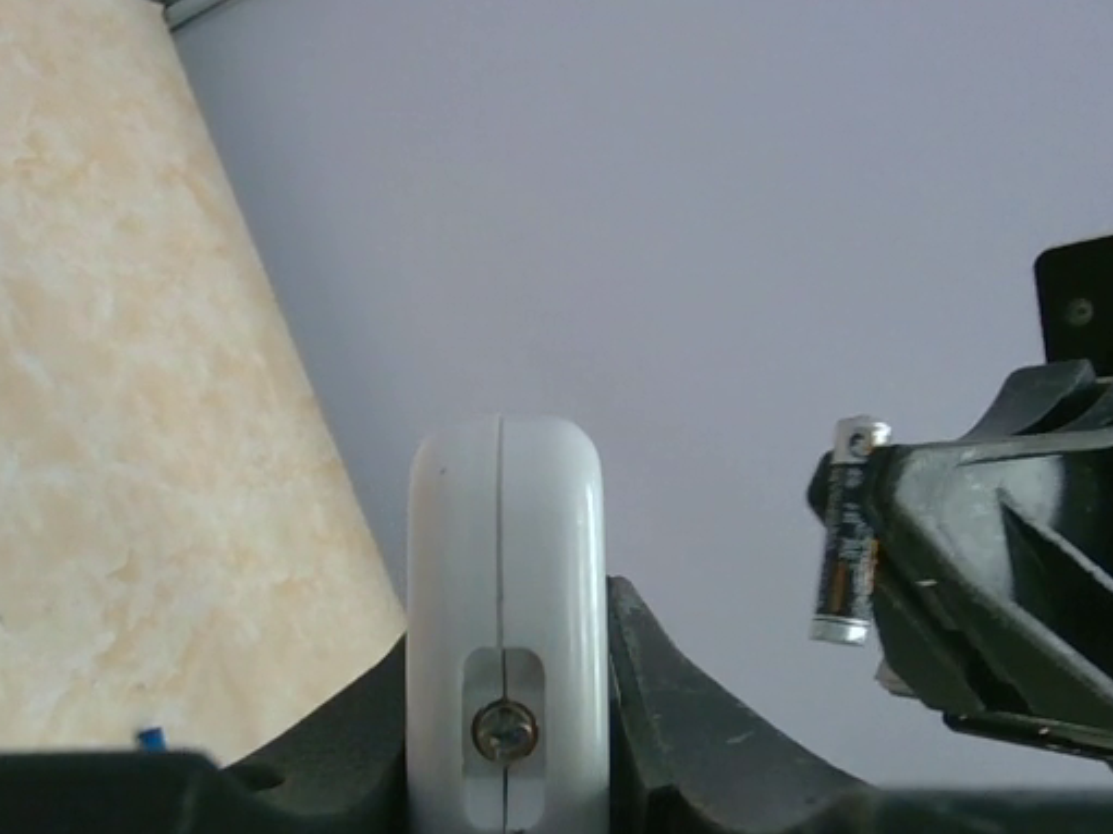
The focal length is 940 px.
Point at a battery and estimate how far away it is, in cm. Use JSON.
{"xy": [846, 580], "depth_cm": 18.5}
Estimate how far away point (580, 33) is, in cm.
72.9
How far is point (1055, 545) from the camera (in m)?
0.194
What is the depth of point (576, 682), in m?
0.079
